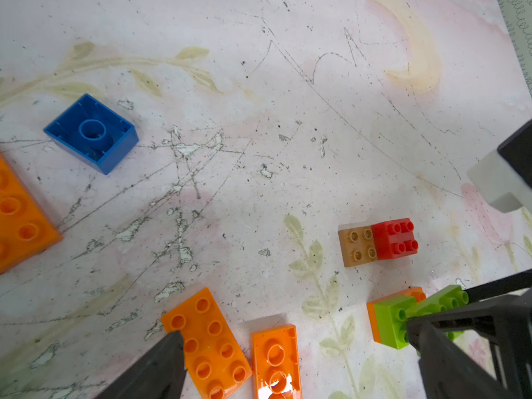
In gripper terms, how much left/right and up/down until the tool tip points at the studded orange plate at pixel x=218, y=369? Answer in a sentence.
Pointing the fingers straight at the studded orange plate at pixel x=218, y=369 calls for a shift of 5.4 cm left and 7.1 cm down.
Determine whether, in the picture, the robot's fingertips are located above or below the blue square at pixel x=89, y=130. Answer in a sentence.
In the picture, the robot's fingertips are below the blue square at pixel x=89, y=130.
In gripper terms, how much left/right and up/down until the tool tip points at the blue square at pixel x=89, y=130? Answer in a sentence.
Pointing the fingers straight at the blue square at pixel x=89, y=130 calls for a shift of 13.2 cm left and 5.7 cm up.
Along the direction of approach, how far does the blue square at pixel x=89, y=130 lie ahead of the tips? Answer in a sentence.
The forward distance from the fingertips along the gripper's pointing direction to the blue square at pixel x=89, y=130 is 9.4 cm.
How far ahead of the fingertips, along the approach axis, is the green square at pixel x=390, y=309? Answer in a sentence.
The gripper's remaining advance to be level with the green square at pixel x=390, y=309 is 8.3 cm.
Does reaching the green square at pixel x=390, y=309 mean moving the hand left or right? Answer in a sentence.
In the photo, the green square at pixel x=390, y=309 is found to the right of the gripper.
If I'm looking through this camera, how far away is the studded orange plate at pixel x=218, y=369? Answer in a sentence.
Seen from the camera, the studded orange plate at pixel x=218, y=369 lies at a depth of 15.8 cm.
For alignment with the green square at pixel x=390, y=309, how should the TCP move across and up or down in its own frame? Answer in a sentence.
To line the gripper up with the green square at pixel x=390, y=309 in its own frame, it should move 7.2 cm right and 7.5 cm down.
